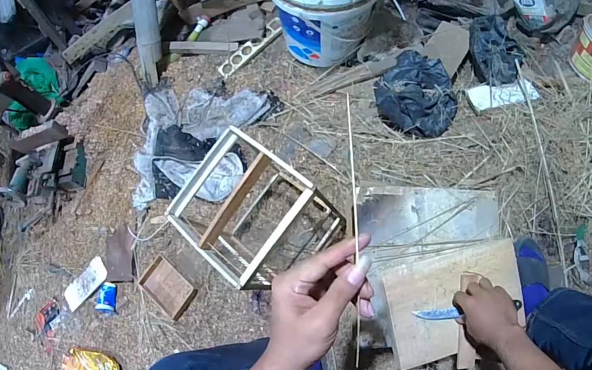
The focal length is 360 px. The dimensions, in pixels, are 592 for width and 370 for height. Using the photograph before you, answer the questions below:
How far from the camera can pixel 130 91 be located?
115.5 cm

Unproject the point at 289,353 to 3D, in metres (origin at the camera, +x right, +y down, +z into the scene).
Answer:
(-0.008, 0.151, 0.303)

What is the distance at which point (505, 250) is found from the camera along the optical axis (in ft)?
2.04

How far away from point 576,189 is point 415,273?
620 millimetres

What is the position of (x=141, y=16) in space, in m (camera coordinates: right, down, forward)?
(-0.509, -0.558, 1.017)

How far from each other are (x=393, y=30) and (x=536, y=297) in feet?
2.82

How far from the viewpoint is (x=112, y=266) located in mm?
998

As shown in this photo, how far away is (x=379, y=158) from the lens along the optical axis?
0.94 m

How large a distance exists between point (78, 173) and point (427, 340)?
1115 mm

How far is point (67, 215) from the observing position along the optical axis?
3.647 ft

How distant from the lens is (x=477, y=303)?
1.635 ft

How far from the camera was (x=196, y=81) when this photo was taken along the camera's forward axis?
1187 mm

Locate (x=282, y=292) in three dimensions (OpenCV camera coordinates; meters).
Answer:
(-0.012, 0.094, 0.310)

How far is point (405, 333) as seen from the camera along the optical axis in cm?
59.0

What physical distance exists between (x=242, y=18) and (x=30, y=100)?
2.544 feet

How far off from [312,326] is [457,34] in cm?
108.1

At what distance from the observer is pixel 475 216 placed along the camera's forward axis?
2.242 feet
